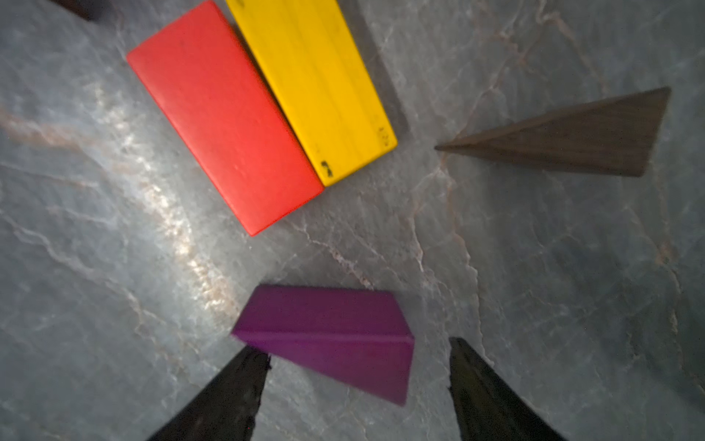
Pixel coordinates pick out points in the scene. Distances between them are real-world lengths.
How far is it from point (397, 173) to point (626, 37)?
0.358ft

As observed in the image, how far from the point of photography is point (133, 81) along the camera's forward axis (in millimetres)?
84

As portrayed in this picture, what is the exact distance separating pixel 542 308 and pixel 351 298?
99 millimetres

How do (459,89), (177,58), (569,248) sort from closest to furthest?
(177,58) → (459,89) → (569,248)

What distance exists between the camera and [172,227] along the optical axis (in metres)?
0.095

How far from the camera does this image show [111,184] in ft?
0.293

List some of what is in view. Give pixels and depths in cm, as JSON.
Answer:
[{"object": "purple wedge", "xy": [336, 336], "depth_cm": 8.1}]

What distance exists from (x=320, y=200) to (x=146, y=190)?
64 millimetres

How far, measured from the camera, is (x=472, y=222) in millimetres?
109

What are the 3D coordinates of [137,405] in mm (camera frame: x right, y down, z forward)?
(-94, 77, 107)

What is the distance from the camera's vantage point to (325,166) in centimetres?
8.3

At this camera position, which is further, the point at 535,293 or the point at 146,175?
the point at 535,293

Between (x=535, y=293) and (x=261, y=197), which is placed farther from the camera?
(x=535, y=293)

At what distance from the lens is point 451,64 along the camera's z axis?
9.5cm

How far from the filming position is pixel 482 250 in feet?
0.370

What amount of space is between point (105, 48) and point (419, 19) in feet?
0.355

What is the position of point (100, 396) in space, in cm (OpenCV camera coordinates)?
(-10.7, 7.2, 10.5)

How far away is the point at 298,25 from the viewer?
0.248 ft
